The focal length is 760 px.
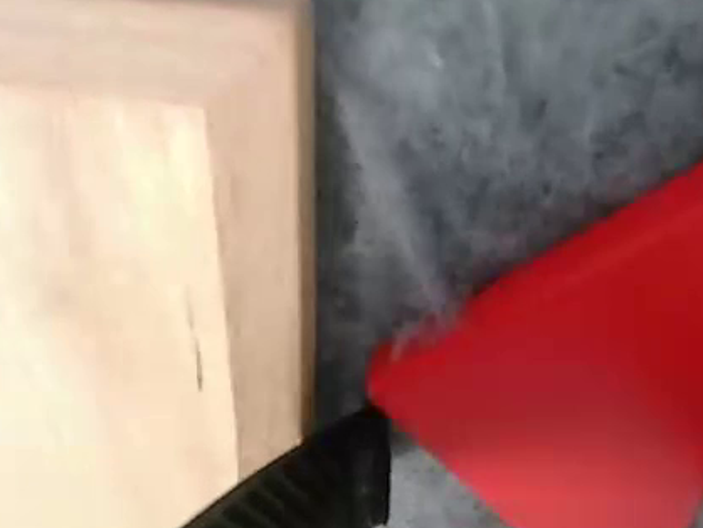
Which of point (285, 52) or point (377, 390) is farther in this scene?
point (377, 390)

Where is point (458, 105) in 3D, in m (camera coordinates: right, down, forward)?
(0.012, -0.017, 0.083)

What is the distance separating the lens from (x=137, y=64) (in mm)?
76

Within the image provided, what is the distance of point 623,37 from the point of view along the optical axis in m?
0.076

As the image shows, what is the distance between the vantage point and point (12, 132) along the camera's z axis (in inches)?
3.68

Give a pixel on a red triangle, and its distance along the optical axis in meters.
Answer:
(638, 352), 0.087 meters

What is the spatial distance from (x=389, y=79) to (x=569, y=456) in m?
0.055

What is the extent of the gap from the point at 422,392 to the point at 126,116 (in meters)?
0.048

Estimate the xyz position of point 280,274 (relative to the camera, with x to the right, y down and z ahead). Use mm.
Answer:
(-8, 1, 88)

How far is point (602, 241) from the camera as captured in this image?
0.083 meters

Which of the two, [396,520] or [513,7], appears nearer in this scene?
[513,7]

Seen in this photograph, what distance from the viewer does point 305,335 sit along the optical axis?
0.313 feet

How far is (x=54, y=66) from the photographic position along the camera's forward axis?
0.078 m

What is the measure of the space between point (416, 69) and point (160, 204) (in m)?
0.035

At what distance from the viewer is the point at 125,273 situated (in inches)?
4.05

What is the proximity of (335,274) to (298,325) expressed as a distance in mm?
10

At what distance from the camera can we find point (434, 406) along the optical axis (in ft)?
0.325

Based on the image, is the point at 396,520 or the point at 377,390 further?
the point at 396,520
